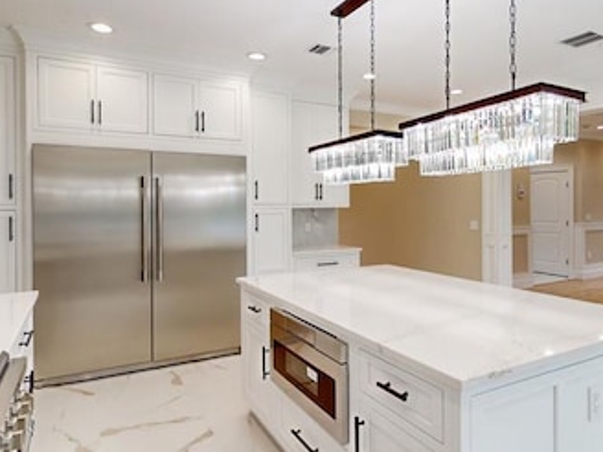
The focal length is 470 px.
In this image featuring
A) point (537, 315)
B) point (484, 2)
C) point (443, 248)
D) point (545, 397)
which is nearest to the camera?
point (545, 397)

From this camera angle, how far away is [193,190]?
391cm

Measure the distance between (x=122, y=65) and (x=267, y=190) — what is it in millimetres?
1583

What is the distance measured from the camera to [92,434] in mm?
2835

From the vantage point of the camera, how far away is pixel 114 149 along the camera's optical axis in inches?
144

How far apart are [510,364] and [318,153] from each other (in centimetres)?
208

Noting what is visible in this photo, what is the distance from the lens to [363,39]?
3.44m

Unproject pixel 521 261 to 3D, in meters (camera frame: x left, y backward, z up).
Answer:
(-3.80, -7.93, -0.61)

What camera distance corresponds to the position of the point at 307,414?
6.97 ft

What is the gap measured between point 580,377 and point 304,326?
1064 mm

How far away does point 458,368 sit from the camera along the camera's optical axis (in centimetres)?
130

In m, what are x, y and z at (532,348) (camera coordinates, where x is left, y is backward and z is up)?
(-0.72, -1.44, -0.38)

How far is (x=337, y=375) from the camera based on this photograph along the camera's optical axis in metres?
1.82

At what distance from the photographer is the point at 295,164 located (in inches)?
184

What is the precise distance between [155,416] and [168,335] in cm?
89

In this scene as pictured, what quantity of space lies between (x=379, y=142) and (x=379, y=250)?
4.83 meters

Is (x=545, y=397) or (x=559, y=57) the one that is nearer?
(x=545, y=397)

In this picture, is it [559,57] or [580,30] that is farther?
[559,57]

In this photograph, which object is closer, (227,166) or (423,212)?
(227,166)

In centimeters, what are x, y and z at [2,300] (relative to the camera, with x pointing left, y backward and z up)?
(148, -250, -37)

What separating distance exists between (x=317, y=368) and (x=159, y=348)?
224cm

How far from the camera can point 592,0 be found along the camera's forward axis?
2719mm

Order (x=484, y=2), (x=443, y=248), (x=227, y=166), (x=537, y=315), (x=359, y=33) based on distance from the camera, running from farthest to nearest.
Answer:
(x=443, y=248) → (x=227, y=166) → (x=359, y=33) → (x=484, y=2) → (x=537, y=315)
